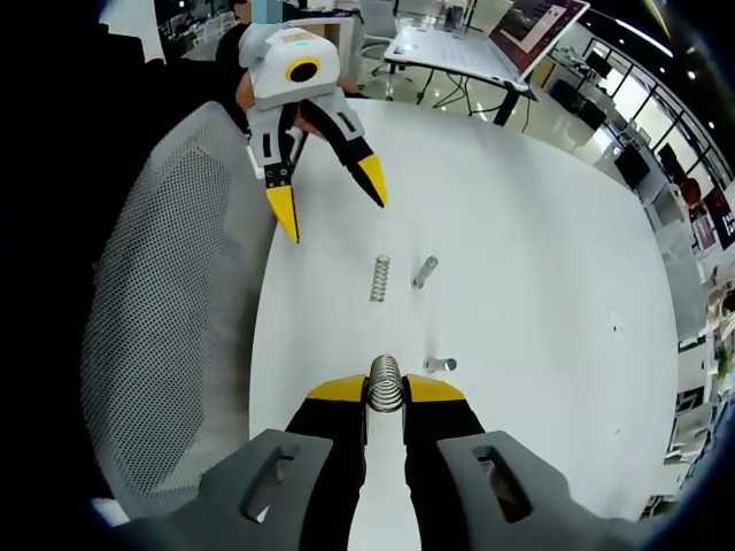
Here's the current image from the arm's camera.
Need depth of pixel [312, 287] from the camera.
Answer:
26.8 cm
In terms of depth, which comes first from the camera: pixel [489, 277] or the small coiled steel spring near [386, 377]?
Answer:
the small coiled steel spring near [386, 377]
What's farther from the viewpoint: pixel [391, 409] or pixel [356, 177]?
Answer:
pixel [356, 177]
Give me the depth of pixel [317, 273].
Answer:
27.5 cm
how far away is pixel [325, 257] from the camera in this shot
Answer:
28.4 cm
